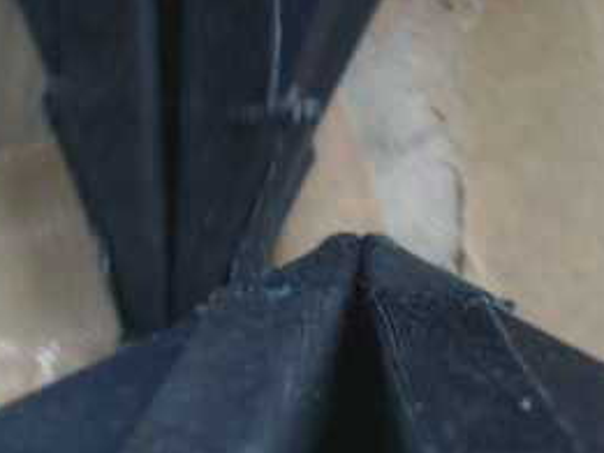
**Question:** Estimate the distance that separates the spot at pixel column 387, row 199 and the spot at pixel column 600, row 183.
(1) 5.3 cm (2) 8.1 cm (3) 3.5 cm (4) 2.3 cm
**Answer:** (4) 2.3 cm

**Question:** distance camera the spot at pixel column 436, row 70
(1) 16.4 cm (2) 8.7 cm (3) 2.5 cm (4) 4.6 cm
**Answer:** (1) 16.4 cm

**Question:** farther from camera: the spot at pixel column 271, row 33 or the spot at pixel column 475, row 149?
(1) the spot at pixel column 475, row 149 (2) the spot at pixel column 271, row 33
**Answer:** (1) the spot at pixel column 475, row 149

